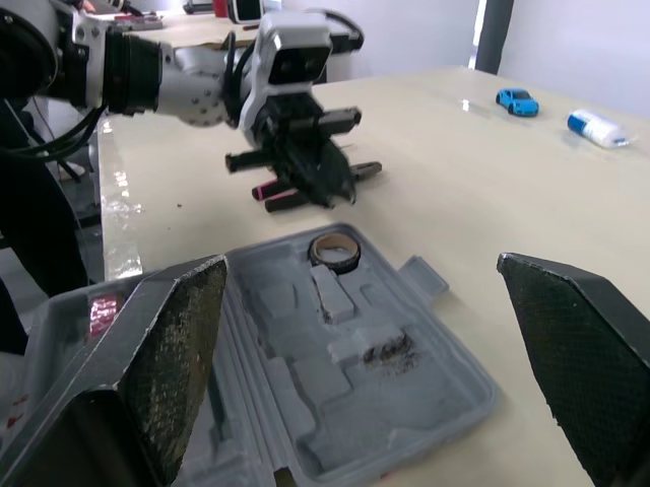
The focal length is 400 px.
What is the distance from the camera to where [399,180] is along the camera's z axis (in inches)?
17.76

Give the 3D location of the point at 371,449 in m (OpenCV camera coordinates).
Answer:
(0.024, 0.101, 0.197)

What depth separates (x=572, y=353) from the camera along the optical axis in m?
0.073

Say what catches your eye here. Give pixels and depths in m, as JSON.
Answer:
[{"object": "tape roll", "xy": [333, 252], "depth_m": 0.327}]

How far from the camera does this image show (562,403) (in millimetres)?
76

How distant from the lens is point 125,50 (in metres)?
0.308

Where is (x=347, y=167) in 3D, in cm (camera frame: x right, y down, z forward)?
(1.7, -5.5, 28.1)

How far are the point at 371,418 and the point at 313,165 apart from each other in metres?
0.165

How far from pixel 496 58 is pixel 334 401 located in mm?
891

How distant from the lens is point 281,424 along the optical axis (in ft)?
0.677

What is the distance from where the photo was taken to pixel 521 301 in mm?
92

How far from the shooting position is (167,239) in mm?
375

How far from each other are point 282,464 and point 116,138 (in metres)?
0.565

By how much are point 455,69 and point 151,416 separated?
976 mm

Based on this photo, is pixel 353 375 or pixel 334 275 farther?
pixel 334 275

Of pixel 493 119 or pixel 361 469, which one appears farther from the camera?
pixel 493 119

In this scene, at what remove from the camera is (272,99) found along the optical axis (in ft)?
0.939

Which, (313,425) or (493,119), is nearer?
(313,425)
